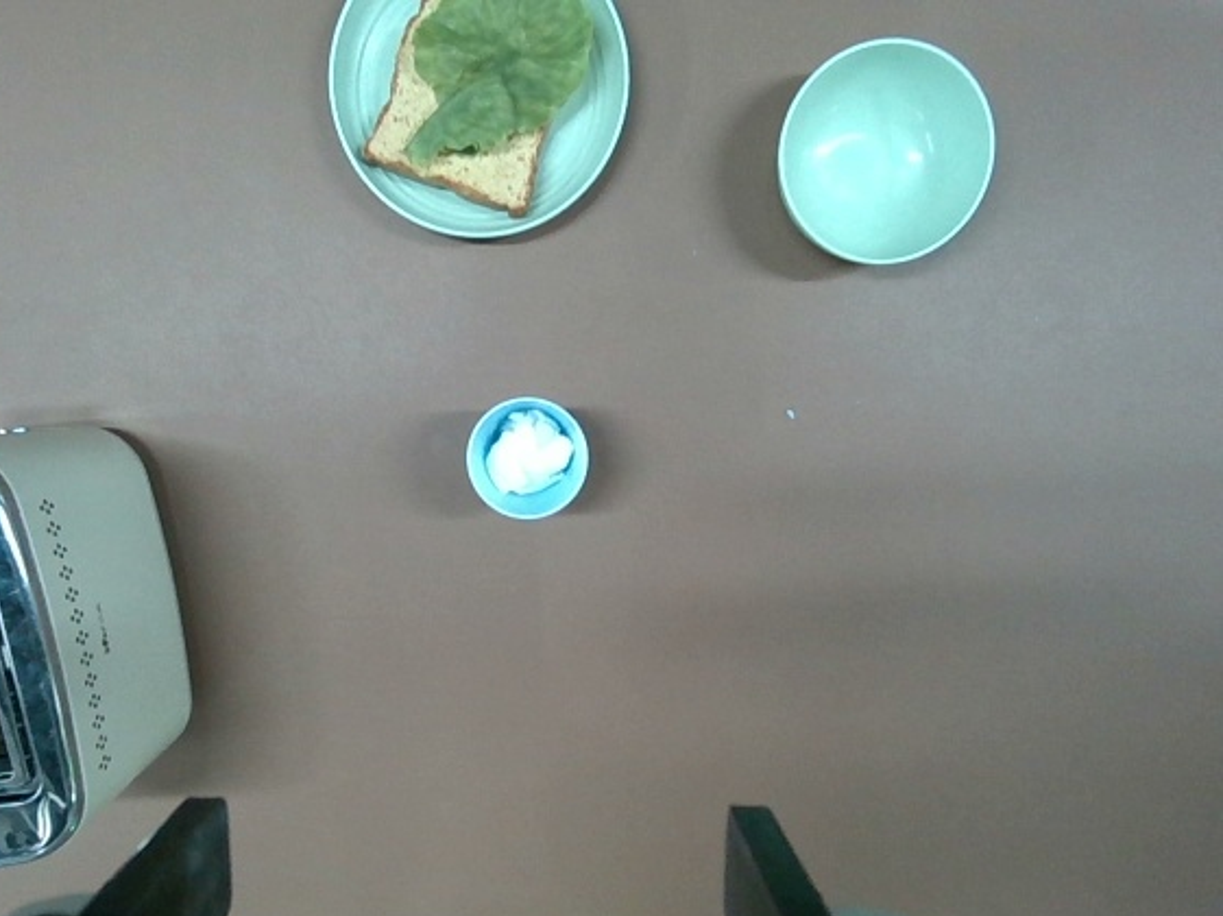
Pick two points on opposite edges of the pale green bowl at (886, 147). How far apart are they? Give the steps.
Actual size ≈ 13.0 cm
Edges: (779, 150), (993, 150)
Size in the image = 993 − 779 = 214 px
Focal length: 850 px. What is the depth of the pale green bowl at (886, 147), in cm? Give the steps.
Distance = focal length × actual size / size in the image = 850 × 13.0 / 214 = 51.6 cm
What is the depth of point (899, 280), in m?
0.59
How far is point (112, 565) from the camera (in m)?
0.54
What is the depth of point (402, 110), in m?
0.56
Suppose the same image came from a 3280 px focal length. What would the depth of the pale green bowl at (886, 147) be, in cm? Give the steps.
Distance = focal length × actual size / size in the image = 3280 × 13.0 / 214 = 199.3 cm
